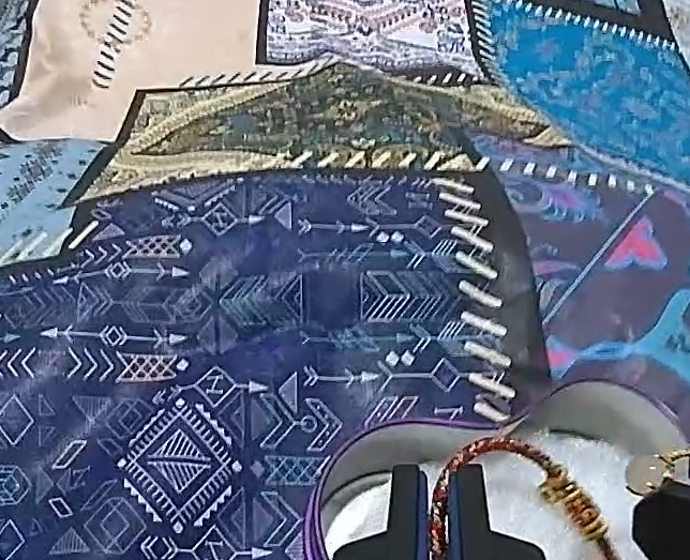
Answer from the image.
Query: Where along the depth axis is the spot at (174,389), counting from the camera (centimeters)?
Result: 17.8 centimeters
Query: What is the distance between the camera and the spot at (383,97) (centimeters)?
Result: 32.8 centimeters
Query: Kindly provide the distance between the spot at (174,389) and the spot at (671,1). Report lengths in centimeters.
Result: 66.8 centimeters
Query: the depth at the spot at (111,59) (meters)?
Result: 0.407 meters
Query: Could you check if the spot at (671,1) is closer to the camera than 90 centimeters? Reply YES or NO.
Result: YES
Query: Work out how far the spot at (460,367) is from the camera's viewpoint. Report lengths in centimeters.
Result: 19.6 centimeters
